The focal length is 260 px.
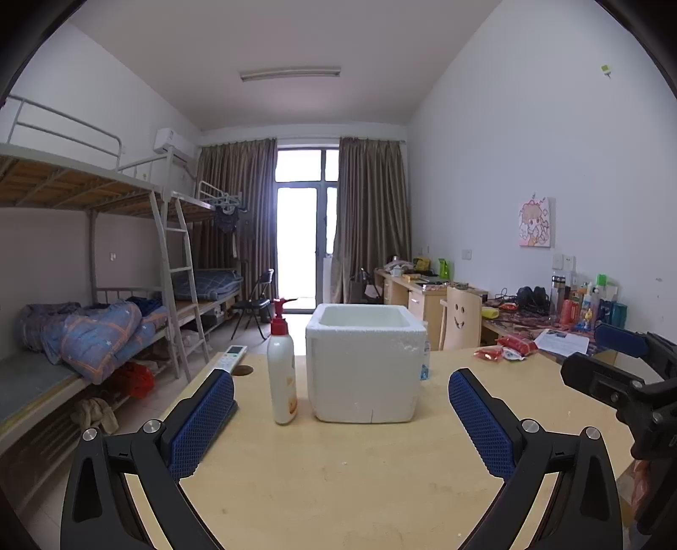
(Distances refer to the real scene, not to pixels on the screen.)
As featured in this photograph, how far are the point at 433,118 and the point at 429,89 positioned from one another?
487 mm

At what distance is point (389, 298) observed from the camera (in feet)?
9.188

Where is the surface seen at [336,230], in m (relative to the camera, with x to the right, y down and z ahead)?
(-0.066, -0.937, 3.725)

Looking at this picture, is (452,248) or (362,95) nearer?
(452,248)

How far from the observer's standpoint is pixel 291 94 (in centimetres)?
267.8

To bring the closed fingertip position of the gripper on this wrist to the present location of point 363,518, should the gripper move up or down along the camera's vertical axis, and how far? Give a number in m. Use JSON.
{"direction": "down", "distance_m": 0.205}

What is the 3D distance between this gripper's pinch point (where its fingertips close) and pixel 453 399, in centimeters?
5.9

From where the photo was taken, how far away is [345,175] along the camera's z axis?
140.94 inches

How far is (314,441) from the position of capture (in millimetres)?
340

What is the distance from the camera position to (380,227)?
3703 millimetres

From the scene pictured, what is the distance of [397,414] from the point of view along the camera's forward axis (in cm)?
37.7

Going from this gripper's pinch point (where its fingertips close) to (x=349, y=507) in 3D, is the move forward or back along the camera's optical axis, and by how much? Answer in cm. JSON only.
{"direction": "forward", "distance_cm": 8.9}

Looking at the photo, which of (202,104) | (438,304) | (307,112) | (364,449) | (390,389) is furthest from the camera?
(307,112)

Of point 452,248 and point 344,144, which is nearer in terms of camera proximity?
point 452,248

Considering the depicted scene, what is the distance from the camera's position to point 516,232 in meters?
1.429

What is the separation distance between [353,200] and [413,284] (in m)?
1.995

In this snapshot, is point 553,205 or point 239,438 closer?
point 239,438

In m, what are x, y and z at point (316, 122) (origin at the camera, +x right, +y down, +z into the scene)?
(-0.382, -2.751, 3.486)

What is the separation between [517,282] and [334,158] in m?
3.300

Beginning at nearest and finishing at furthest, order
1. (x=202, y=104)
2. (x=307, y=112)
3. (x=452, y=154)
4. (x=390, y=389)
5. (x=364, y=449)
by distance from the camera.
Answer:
1. (x=364, y=449)
2. (x=390, y=389)
3. (x=452, y=154)
4. (x=202, y=104)
5. (x=307, y=112)

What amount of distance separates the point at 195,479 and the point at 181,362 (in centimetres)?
206.9

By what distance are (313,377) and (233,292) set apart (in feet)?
10.712

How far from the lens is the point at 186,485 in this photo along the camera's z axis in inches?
8.39

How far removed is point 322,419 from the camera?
38.4cm

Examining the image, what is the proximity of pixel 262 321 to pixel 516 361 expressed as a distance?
3191mm

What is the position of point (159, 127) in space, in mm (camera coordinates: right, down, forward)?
(-2336, -2149, 2219)

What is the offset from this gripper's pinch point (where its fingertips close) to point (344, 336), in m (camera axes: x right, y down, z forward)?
(0.005, 0.023, 0.227)
